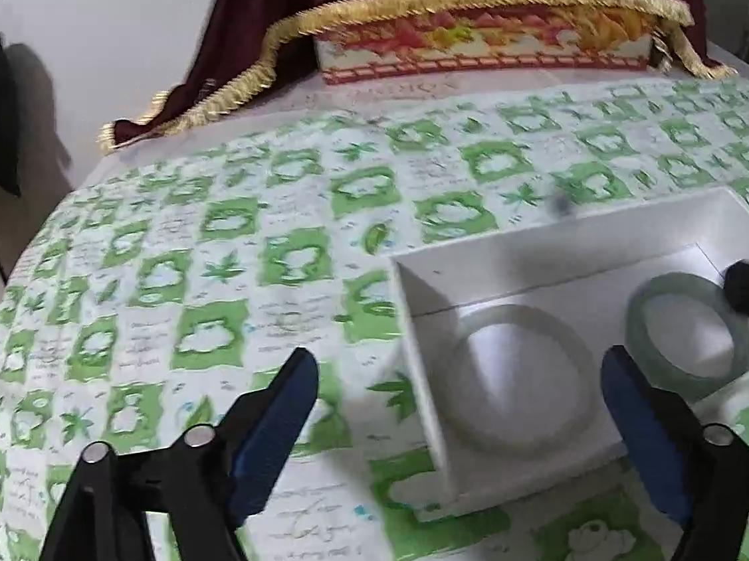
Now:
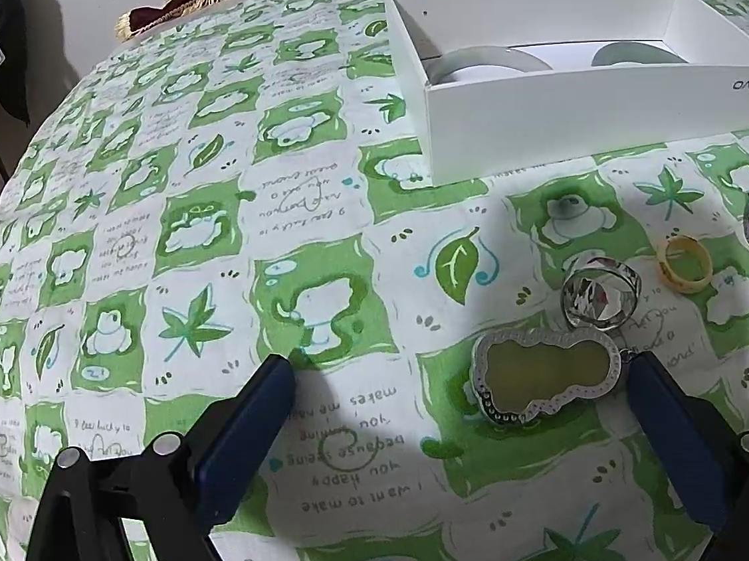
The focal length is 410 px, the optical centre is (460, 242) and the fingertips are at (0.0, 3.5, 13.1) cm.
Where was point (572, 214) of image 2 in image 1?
[592, 543]
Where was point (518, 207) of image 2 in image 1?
[540, 541]
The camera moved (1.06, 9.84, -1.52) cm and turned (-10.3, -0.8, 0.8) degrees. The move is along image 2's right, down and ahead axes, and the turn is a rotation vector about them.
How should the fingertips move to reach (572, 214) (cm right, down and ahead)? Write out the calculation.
In image 1: (592, 543)
Lens distortion: too large to triangulate
Depth by eye ~ 14.7 cm
Right of the camera = (x - centre x) * depth / focal length = (572 - 460) * 14.7 / 410 = 4.0 cm
Down from the camera = (y - centre y) * depth / focal length = (214 - 242) * 14.7 / 410 = -1.0 cm
From the fingertips = (right, down, depth) - fingertips = (4.0, -1.0, 14.7) - (0.0, 3.5, 13.1) = (4.0, -4.5, 1.6) cm
Between the fingers? no
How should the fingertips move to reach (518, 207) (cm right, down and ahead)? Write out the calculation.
In image 1: (540, 541)
Lens distortion: too large to triangulate
Depth by eye ~ 14.9 cm
Right of the camera = (x - centre x) * depth / focal length = (518 - 460) * 14.9 / 410 = 2.1 cm
Down from the camera = (y - centre y) * depth / focal length = (207 - 242) * 14.9 / 410 = -1.3 cm
From the fingertips = (right, down, depth) - fingertips = (2.1, -1.3, 14.9) - (0.0, 3.5, 13.1) = (2.1, -4.8, 1.8) cm
Between the fingers? no
